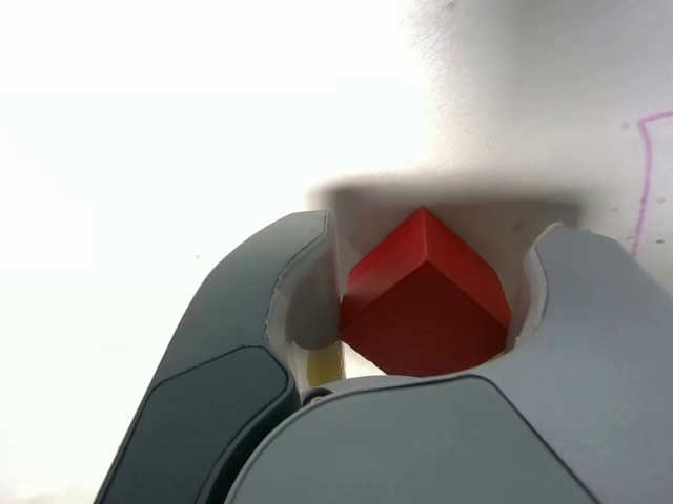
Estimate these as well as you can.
Find the depth of the red cube at 427,309. I need it in inches.
Roughly 4.6 inches.
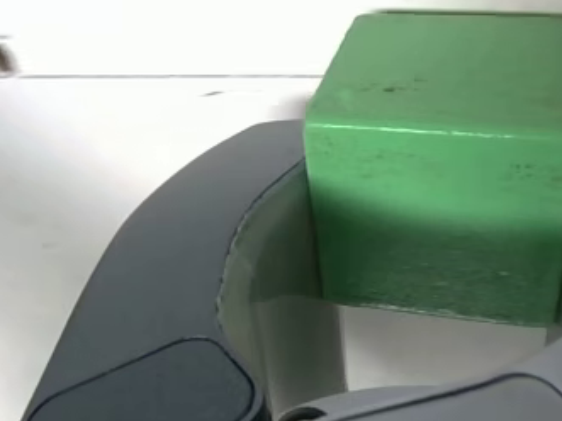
Find the depth of pixel 136,415. I need it in inches.
Roughly 2.8 inches.
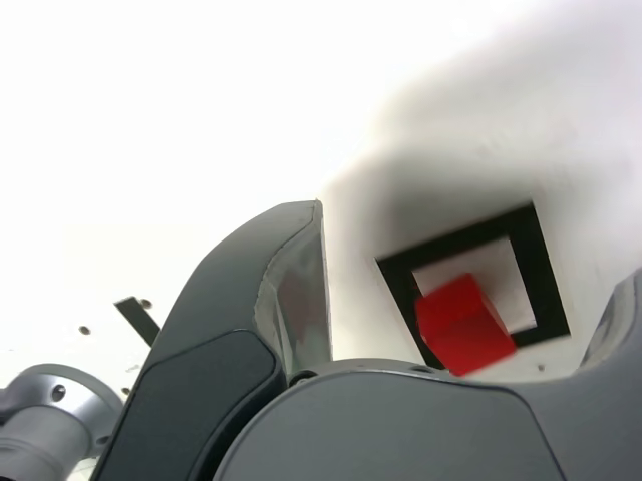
Find the depth of pixel 517,416. I need it in inches.
Roughly 2.1 inches.
